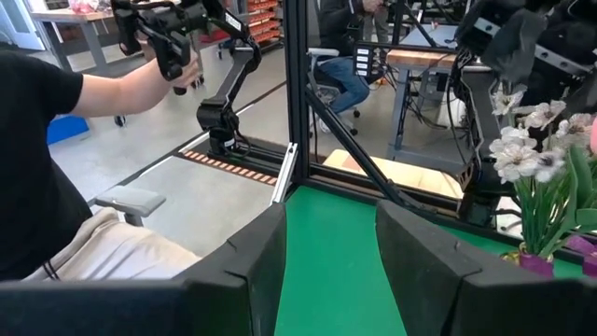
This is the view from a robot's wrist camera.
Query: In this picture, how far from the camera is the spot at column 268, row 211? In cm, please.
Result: 9.6 cm
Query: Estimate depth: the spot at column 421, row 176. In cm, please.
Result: 71.0 cm
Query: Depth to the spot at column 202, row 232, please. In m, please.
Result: 1.730 m
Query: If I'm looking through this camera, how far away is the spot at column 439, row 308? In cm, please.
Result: 6.5 cm
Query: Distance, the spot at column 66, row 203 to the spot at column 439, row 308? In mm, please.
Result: 779 mm
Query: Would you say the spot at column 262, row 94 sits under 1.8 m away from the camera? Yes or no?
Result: No
